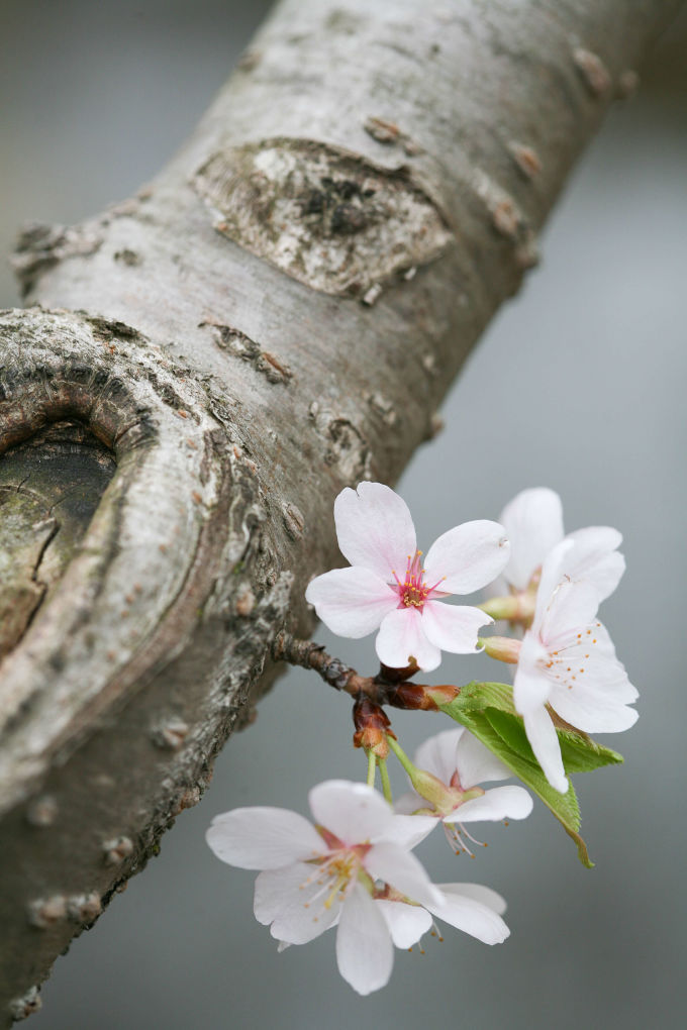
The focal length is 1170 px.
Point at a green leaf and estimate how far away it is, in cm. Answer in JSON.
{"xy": [520, 755], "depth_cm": 20.2}
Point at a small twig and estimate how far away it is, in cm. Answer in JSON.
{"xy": [363, 685], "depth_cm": 20.9}
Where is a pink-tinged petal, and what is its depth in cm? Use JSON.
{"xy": [263, 837], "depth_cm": 18.6}
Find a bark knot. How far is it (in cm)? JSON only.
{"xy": [322, 212], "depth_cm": 23.9}
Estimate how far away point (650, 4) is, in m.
0.329
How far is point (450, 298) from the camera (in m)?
0.266
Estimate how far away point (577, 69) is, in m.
0.303
